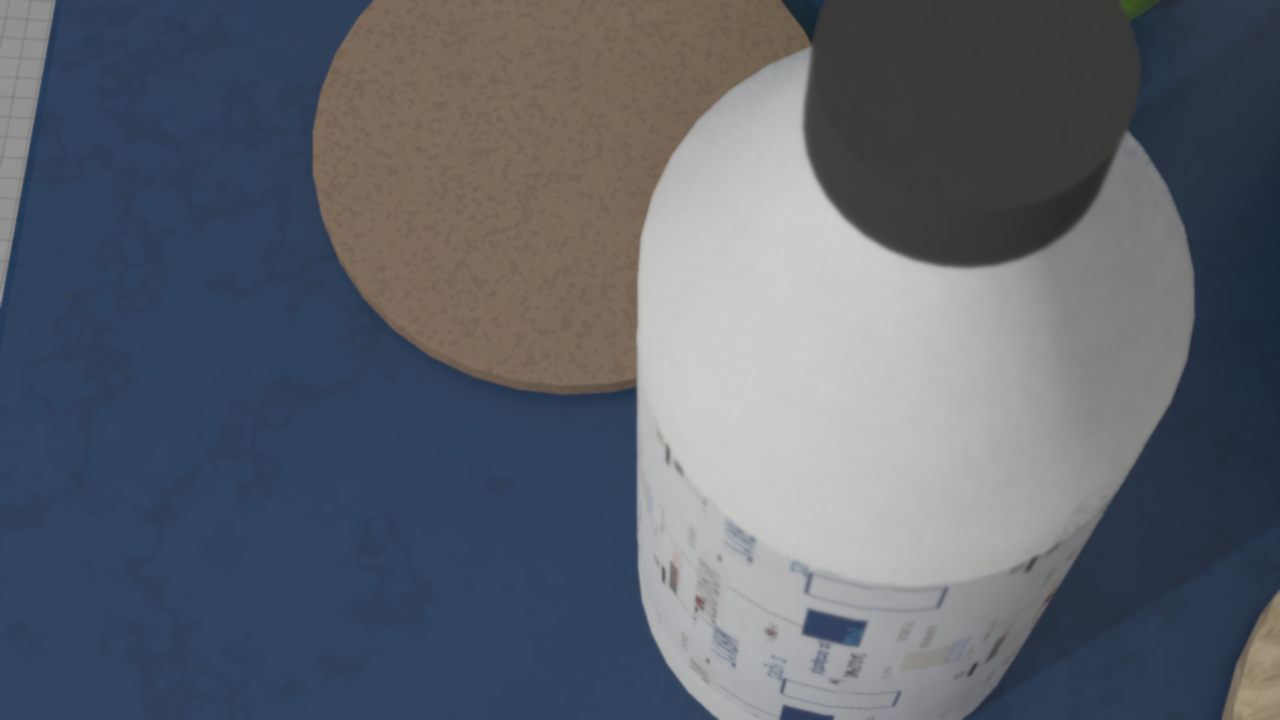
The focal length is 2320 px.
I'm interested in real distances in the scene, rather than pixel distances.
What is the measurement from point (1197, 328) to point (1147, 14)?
5.8 cm

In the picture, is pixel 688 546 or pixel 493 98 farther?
pixel 493 98

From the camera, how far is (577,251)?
37.8 cm

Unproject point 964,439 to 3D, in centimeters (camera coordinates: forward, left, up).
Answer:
(23.8, -3.3, -0.8)

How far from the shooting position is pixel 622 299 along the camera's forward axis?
0.38 m

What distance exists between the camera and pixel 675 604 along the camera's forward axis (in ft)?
1.05

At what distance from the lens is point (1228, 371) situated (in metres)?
0.38

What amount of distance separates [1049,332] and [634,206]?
15.7cm

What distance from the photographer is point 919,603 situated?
0.27 meters

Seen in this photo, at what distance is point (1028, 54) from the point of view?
21.2 cm

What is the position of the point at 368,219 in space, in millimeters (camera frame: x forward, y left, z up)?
(380, 44, 23)

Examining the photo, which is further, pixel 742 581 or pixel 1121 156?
pixel 742 581

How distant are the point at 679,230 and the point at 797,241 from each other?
0.076 feet

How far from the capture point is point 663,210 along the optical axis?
257 millimetres

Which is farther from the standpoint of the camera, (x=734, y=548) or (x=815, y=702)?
(x=815, y=702)

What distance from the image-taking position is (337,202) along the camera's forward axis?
15.02 inches

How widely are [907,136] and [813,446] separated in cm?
4.4

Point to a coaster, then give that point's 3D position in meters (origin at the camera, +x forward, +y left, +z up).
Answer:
(520, 167), at (0.384, 0.020, 0.032)
